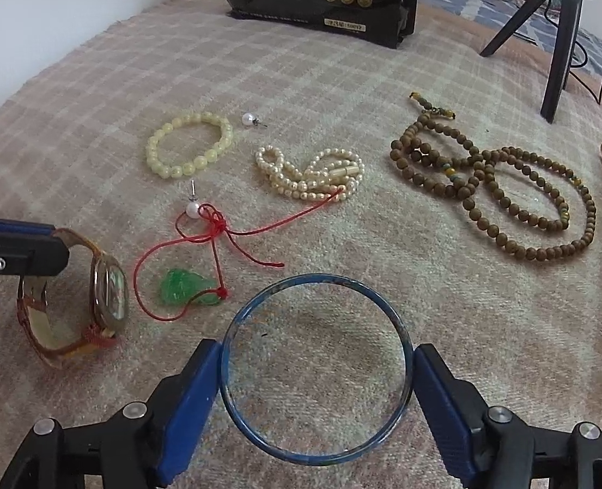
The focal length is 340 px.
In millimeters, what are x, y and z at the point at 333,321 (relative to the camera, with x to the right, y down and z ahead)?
(13, 31, 132)

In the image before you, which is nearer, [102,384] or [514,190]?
[102,384]

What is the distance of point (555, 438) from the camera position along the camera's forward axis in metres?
0.058

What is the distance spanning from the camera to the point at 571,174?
180 mm

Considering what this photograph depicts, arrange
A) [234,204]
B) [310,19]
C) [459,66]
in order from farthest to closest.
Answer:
[310,19], [459,66], [234,204]

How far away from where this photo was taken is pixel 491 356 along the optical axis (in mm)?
120

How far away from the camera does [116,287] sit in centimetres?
12.5

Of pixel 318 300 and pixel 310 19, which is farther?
pixel 310 19

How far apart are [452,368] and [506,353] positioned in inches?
1.13

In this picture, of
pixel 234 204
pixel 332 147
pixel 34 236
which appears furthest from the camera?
pixel 332 147

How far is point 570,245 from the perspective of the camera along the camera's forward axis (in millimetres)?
143

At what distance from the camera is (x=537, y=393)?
4.26 inches

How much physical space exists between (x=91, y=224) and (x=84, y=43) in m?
0.401

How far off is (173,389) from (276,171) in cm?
12.3

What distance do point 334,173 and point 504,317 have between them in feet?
0.364

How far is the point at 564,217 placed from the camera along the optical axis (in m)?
0.156

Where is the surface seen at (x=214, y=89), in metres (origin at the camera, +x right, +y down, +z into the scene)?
(-0.068, -0.122, 0.237)

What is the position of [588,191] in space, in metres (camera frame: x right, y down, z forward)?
(0.202, -0.040, 0.171)

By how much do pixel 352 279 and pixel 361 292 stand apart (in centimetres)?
1.1

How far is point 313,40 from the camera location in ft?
0.962

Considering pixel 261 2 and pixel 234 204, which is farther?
pixel 261 2

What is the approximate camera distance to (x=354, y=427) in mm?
108
